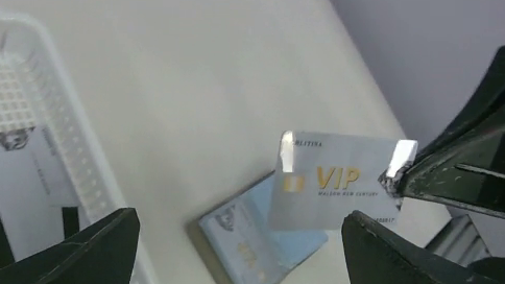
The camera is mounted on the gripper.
required lateral move for the card holder located at (256, 252):
right
jaw tips to the card holder located at (256, 252) forward along the gripper's pointing direction:
4.8 inches
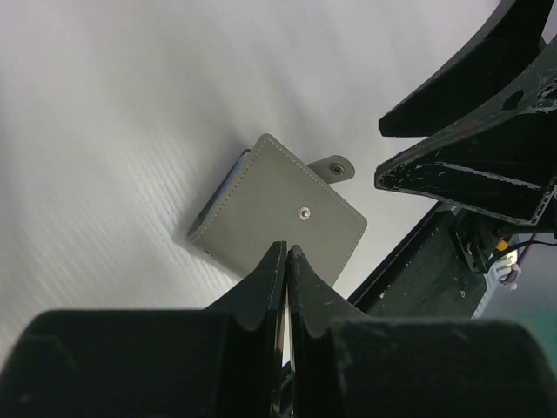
jaw tips to the card holder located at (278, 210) forward along the gripper's pointing direction:
2.1 inches
